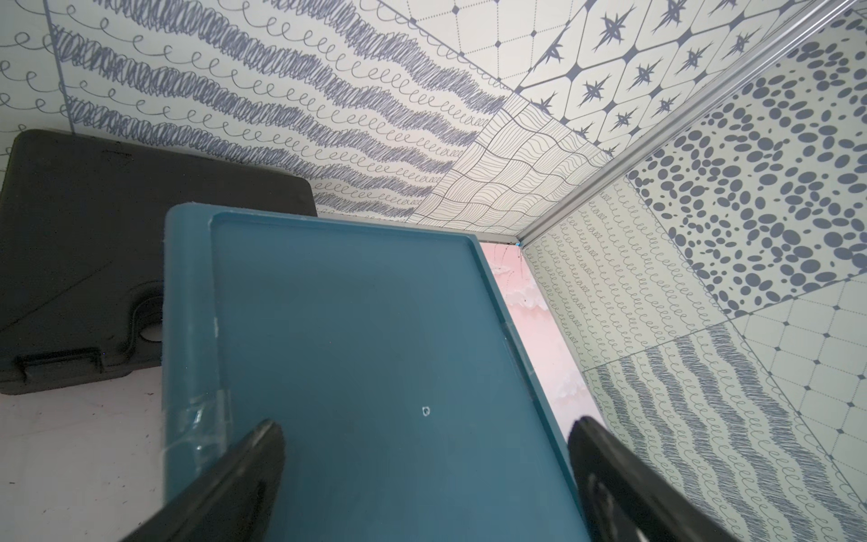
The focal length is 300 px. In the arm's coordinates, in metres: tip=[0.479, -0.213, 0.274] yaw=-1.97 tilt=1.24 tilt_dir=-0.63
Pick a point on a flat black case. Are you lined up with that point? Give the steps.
Flat black case: at (118, 235)
Going straight down, the gripper lands at: (376, 456)
Offset right in the image ≈ -0.171 m
Offset up in the image ≈ 0.149 m
Image right, in the arm's axes = (cos(yaw), sin(yaw)) = (cos(-1.97), sin(-1.97)) = (-0.389, -0.921)
Image up, in the arm's axes = (-sin(yaw), cos(yaw)) = (0.921, -0.389)
Move = offset right * image right + offset up * image up = -0.171 * (-0.389, -0.921) + 0.149 * (0.921, -0.389) = (0.204, 0.100) m
Target = tip + move = (0.479, -0.213) + (0.204, 0.100) = (0.683, -0.113) m
Length of the move = sqrt(0.204^2 + 0.100^2) = 0.227 m
Lined up (within 0.02 m)? 0.227 >= 0.02, so no
